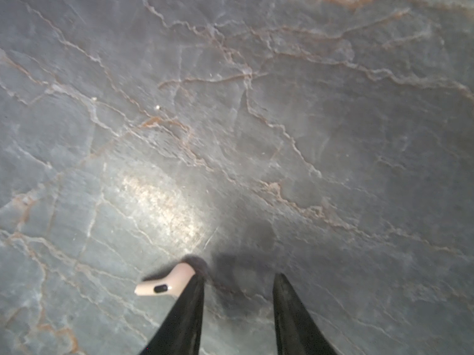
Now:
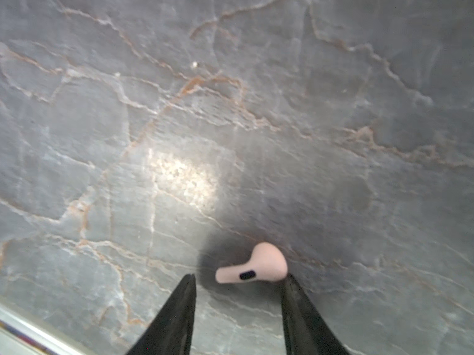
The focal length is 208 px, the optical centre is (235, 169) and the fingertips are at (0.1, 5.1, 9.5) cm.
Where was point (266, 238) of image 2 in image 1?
[188, 260]
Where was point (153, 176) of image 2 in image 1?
[102, 186]
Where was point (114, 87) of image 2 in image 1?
[89, 107]
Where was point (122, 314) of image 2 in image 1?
[33, 317]
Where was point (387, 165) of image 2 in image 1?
[288, 216]
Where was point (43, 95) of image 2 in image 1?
[24, 98]
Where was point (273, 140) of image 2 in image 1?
[207, 178]
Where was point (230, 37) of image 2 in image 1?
[188, 95]
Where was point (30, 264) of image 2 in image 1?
out of view
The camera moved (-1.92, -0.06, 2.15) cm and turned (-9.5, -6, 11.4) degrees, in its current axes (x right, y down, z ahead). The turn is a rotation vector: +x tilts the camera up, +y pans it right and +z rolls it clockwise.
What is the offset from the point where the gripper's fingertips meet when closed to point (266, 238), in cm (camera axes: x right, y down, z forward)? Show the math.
Same point in image 1: (188, 260)
Lens distortion: small
Corrected for the turn = (188, 260) rotated by (9.5, 6, -11.4) degrees = (227, 225)
Disparity in x = 227 - 266 = -39 px
Pixels from centre = 227 - 235 = -8 px
Depth = (focal length × move right - pixels from centre × move ahead) / disparity = (208 × (-1.92) - (-8) × 2.15) / (-39) = (-399.36 - (-17.2)) / (-39) = -382.16 / (-39) = 9.8 cm
Right of the camera ≈ 1.5 cm
Down from the camera ≈ 3.0 cm
Offset = (right, down, depth) - fingertips = (1.5, 3.0, 9.8) - (0.1, 5.1, 9.5) = (1.4, -2.1, 0.3) cm
Between the fingers? maybe
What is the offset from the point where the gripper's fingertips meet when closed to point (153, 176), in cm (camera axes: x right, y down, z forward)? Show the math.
Same point in image 1: (102, 186)
Lens distortion: small
Corrected for the turn = (102, 186) rotated by (9.5, 6, -11.4) degrees = (134, 174)
Disparity in x = 134 - 153 = -19 px
Pixels from centre = 134 - 235 = -101 px
Depth = (focal length × move right - pixels from centre × move ahead) / disparity = (208 × (-1.92) - (-101) × 2.15) / (-19) = (-399.36 - (-217.15)) / (-19) = -182.21 / (-19) = 9.6 cm
Right of the camera = (x - centre x) × depth / focal length = (153 - 235) × 9.6 / 208 = -3.8 cm
Down from the camera = (y - centre y) × depth / focal length = (176 - 169) × 9.6 / 208 = 0.3 cm
Offset = (right, down, depth) - fingertips = (-3.8, 0.3, 9.6) - (0.1, 5.1, 9.5) = (-3.9, -4.8, 0.1) cm
Between the fingers? no
